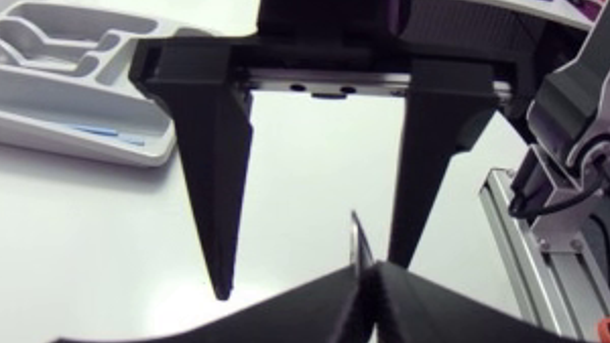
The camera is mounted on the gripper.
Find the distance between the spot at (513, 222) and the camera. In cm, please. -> 40.3
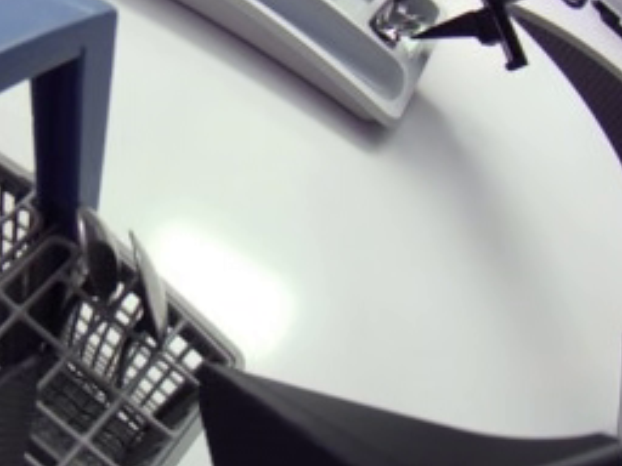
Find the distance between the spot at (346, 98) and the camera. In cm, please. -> 44.5
